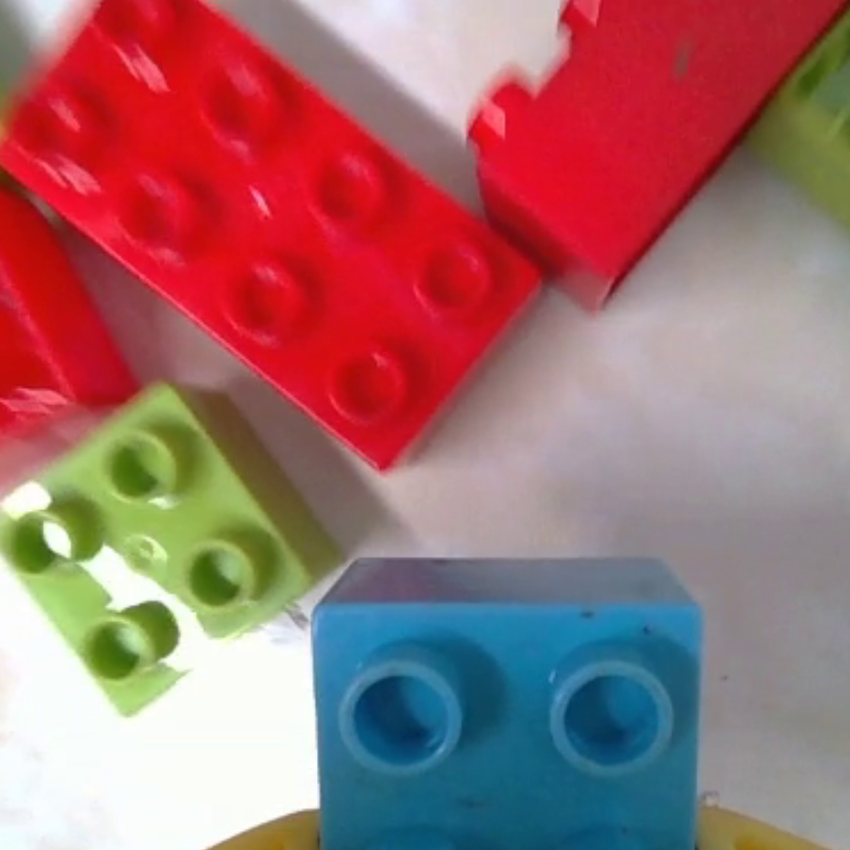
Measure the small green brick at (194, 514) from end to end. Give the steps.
Physical size ~ 3.6 cm
Opposite edges: (54, 621), (271, 457)
Size in the image = sqrt((271 - 54)**2 + (621 - 457)**2) = 272 px
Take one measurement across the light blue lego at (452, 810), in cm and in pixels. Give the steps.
Physical size ~ 3.0 cm
Opposite edges: (321, 810), (695, 810)
Size in the image = 695 - 321 = 374 px
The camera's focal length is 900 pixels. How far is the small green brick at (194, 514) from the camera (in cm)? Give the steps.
Distance from the camera = focal length * physical size / size in the image = 900 * 3.6 / 272 = 11.9 cm
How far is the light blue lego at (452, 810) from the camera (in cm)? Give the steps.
Distance from the camera = focal length * physical size / size in the image = 900 * 3.0 / 374 = 7.2 cm
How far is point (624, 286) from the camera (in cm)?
12.7
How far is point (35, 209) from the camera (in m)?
0.12
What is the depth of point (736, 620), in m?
0.13
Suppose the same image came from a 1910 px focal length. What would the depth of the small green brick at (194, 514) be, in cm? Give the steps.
Distance from the camera = focal length * physical size / size in the image = 1910 * 3.6 / 272 = 25.3 cm
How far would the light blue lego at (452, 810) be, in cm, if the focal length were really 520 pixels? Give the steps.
Distance from the camera = focal length * physical size / size in the image = 520 * 3.0 / 374 = 4.2 cm
